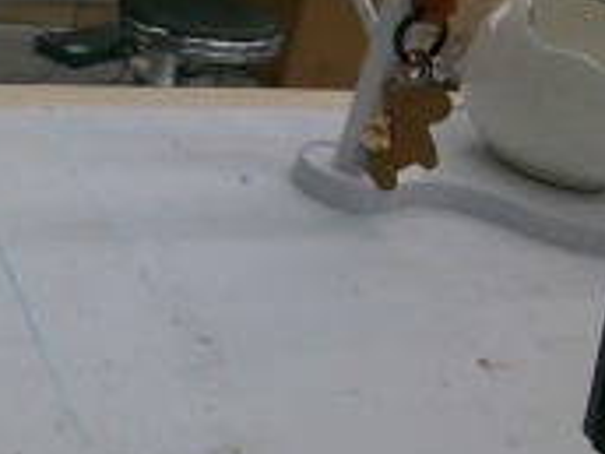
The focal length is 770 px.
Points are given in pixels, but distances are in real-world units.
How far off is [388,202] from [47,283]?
0.210 metres

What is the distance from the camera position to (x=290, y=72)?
2446mm

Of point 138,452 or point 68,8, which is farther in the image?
point 68,8

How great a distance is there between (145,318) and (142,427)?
0.206 feet

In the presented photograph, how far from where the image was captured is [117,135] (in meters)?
0.455

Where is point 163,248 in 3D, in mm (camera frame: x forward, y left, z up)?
(351, 65, -10)

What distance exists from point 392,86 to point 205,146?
0.129 m

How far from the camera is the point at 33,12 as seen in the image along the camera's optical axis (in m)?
2.404

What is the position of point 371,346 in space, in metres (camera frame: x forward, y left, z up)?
(0.328, -0.027, -0.050)

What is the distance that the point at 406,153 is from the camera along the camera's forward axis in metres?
0.415

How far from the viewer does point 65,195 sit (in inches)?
14.59

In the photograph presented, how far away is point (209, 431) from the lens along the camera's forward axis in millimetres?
253

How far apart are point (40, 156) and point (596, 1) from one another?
341 mm

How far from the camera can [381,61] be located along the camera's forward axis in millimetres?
405

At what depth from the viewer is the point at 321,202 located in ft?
1.439

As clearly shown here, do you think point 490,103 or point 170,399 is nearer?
point 170,399

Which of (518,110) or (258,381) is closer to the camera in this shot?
(258,381)

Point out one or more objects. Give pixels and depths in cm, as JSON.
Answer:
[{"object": "white branch stand", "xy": [388, 19], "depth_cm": 39.6}]
